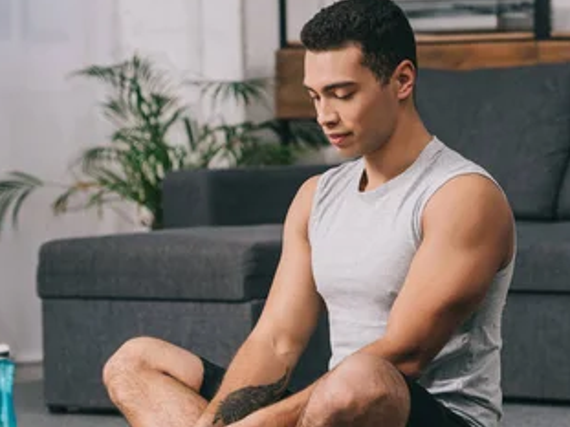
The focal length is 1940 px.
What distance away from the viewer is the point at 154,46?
21.2 feet

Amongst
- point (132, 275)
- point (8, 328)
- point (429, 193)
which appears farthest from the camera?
point (8, 328)

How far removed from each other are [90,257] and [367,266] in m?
1.79

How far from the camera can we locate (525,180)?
5146 mm

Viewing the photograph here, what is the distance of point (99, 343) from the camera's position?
4.61 meters

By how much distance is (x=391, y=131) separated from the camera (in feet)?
9.71

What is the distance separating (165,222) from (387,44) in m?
2.46

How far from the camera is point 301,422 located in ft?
9.06

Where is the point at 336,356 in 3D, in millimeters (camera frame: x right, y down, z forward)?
(80, 223, 3030)

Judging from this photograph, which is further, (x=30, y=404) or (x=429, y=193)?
(x=30, y=404)

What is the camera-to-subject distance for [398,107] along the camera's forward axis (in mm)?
2969

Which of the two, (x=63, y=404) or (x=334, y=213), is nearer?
(x=334, y=213)

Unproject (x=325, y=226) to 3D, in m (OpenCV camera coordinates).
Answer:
(0.06, 0.02, 3.05)

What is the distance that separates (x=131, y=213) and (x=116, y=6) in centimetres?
69

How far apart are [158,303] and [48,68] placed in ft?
5.76

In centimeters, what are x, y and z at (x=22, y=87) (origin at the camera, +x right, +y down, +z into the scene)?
(-81, -39, 601)

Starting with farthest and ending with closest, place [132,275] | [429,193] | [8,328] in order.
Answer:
[8,328]
[132,275]
[429,193]

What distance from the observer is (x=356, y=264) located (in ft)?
9.71

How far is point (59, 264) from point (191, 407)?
1.64m

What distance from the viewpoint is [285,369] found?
3028 millimetres

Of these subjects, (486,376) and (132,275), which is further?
(132,275)

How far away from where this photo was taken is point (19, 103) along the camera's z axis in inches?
236

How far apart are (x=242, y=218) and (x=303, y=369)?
2.46 ft
